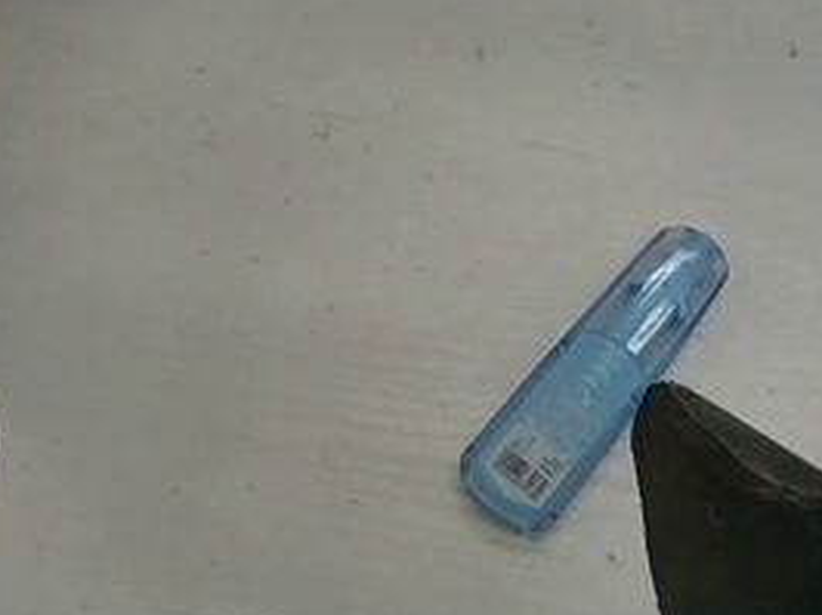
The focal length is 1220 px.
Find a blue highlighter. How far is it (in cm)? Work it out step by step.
Position in the image: (526, 468)
Edge pixels: (492, 511), (710, 238)
Apparent size = √((710 − 492)² + (511 − 238)²) = 349 px
Actual size ≈ 8.5 cm
Distance = focal length × actual size / apparent size = 1220 × 8.5 / 349 = 29.7 cm
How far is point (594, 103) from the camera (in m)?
0.32
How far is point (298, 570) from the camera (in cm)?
29.5
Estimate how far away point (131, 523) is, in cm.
30.2
